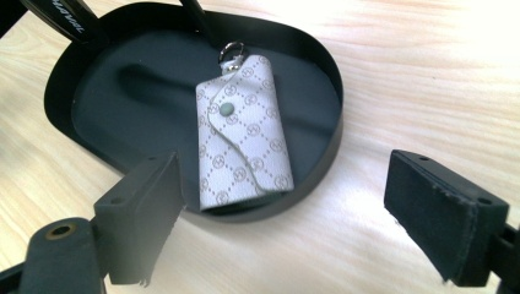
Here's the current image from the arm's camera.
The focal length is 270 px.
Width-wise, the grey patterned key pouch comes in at 6cm.
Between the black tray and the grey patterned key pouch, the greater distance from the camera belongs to the black tray.
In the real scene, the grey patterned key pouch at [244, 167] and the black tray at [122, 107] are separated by 16cm, point to point.
